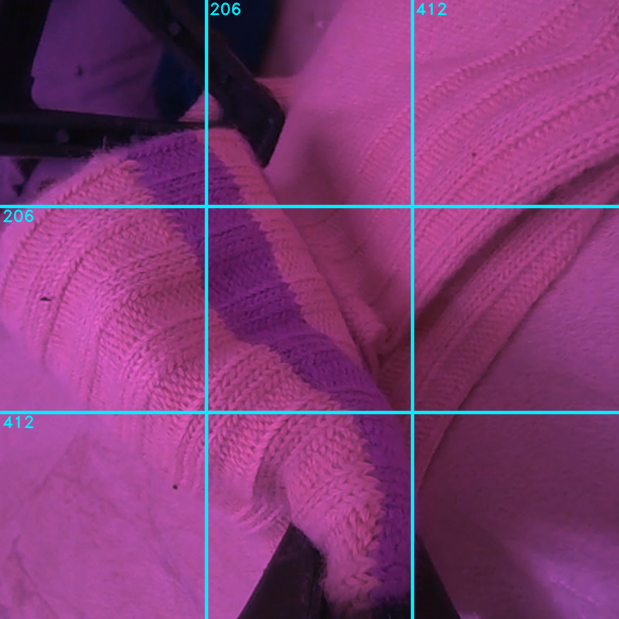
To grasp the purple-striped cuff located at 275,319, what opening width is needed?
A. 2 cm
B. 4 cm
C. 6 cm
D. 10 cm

B. 4 cm

